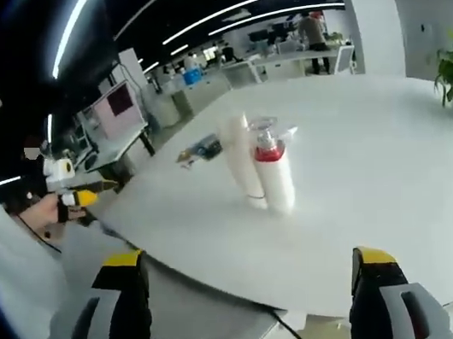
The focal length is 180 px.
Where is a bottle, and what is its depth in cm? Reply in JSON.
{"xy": [271, 160], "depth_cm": 23.7}
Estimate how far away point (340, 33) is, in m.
4.082
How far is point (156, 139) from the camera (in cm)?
348.4
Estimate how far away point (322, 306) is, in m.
0.172
